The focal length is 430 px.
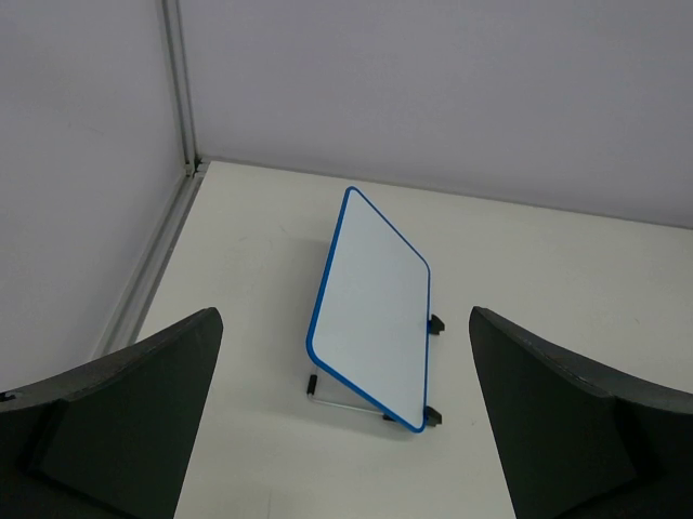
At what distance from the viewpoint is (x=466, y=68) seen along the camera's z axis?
757mm

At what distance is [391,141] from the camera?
876 mm

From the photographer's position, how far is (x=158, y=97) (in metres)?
0.723

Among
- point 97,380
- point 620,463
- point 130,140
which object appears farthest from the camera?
point 130,140

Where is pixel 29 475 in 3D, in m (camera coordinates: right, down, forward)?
(-0.049, 0.031, 0.072)

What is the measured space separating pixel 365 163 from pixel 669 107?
53.1cm

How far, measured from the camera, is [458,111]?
2.680ft

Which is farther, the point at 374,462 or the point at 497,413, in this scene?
the point at 374,462

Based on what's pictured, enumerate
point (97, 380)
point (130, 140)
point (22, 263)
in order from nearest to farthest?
1. point (97, 380)
2. point (22, 263)
3. point (130, 140)

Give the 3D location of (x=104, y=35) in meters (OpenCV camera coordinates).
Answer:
(-0.288, -0.287, 0.553)

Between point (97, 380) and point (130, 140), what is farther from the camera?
point (130, 140)

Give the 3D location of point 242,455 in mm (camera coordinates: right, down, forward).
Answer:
(-117, 205, 520)

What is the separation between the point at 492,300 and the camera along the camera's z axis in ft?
2.324

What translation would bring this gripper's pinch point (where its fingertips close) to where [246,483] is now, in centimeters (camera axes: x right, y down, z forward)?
(-10.6, 21.2, 35.4)

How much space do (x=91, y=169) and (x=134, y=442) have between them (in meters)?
0.549

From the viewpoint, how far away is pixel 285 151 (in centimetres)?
91.6

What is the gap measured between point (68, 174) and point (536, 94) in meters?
0.715

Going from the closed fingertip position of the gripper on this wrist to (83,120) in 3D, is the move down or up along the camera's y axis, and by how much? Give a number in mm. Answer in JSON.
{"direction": "up", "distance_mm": 193}

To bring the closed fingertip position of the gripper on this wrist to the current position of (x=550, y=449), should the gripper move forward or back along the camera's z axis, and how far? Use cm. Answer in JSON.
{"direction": "back", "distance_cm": 5.1}

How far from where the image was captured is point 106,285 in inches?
24.49

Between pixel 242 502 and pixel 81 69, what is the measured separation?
505 mm

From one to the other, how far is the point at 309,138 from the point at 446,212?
0.301m

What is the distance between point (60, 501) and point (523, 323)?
68.3cm

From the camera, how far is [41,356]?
49.7 cm

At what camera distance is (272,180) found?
84.3cm

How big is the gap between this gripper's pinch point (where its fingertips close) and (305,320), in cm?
49.9
